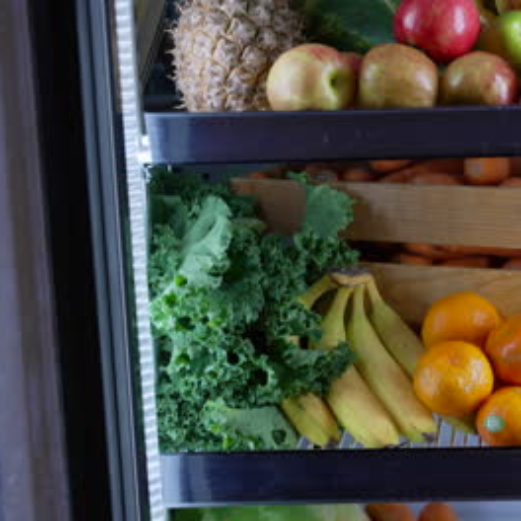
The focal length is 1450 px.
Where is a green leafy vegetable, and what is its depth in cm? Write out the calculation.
Position in the image: (235, 314)
Edge pixels: (231, 448), (239, 198)
Size in the image = sqrt((239 - 231)**2 + (448 - 198)**2) = 250 px
Actual size ~ 21.9 cm
Distance = focal length * actual size / size in the image = 1450 * 21.9 / 250 = 127.0 cm
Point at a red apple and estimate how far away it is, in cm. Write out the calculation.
Position in the image: (310, 79)
Edge pixels: (267, 83), (354, 77)
Size in the image = sqrt((354 - 267)**2 + (83 - 77)**2) = 87 px
Actual size ~ 7.3 cm
Distance = focal length * actual size / size in the image = 1450 * 7.3 / 87 = 121.7 cm
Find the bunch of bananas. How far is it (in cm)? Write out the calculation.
Position in the image: (372, 372)
Edge pixels: (352, 271), (373, 446)
Size in the image = sqrt((373 - 352)**2 + (446 - 271)**2) = 176 px
Actual size ~ 16.3 cm
Distance = focal length * actual size / size in the image = 1450 * 16.3 / 176 = 134.3 cm
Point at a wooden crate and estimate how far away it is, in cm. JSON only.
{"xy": [512, 231], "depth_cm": 133.2}
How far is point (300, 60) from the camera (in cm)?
120.6
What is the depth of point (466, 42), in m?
1.239
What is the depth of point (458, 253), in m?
1.378
